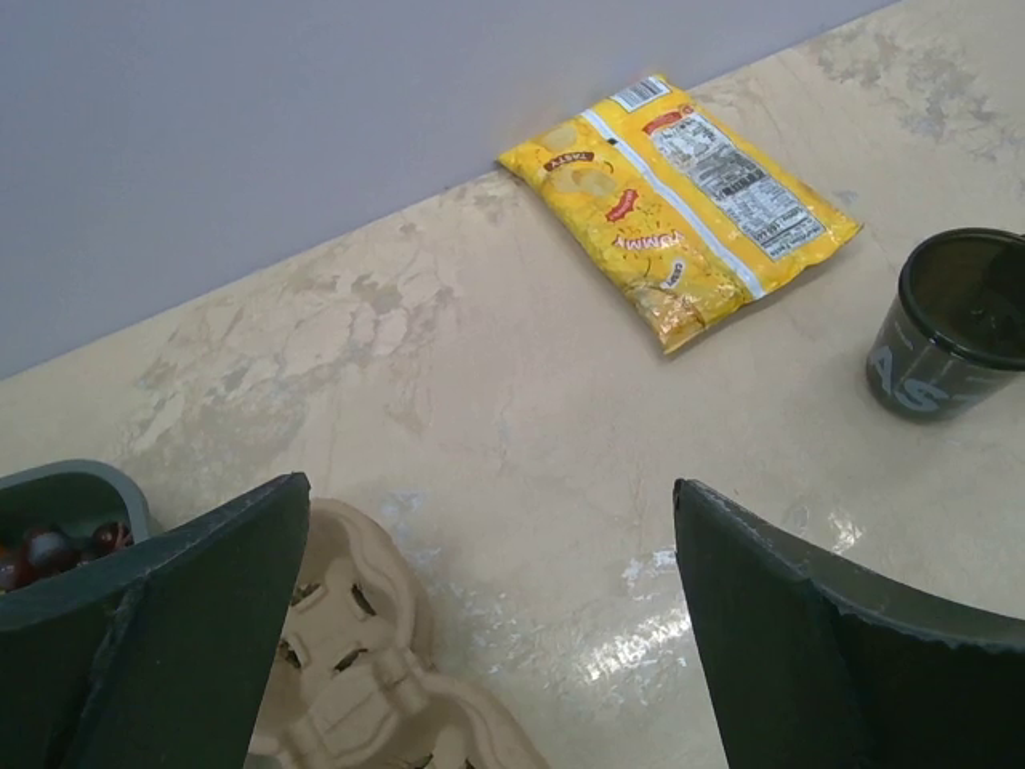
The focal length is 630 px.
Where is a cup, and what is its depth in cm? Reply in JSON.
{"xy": [948, 348], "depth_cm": 31.7}
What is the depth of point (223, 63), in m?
0.39
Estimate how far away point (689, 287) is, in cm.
43.6
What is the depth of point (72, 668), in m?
0.07
